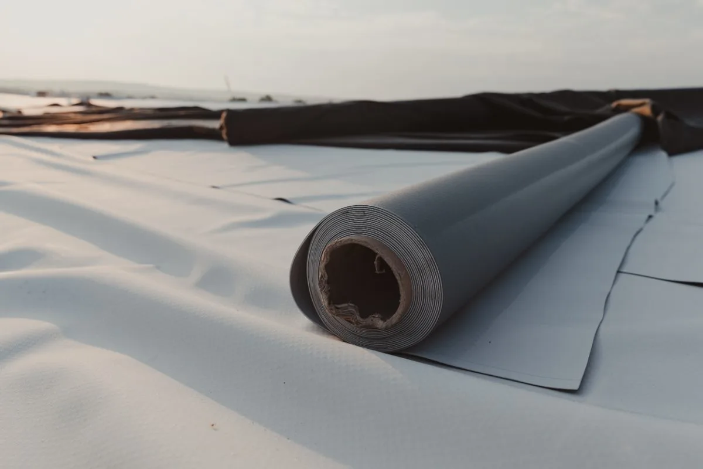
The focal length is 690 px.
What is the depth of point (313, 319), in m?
0.745
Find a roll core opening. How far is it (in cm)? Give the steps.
Location: (364, 282)
Edge pixels: (326, 247), (401, 317)
Apparent span = √((401 − 326)² + (317 − 247)²) = 103 px
Actual span ≈ 10.8 cm
Distance from the camera = focal length × actual span / apparent span = 690 × 10.8 / 103 = 72.3 cm
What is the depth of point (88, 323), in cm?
73.8
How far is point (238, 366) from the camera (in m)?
0.652
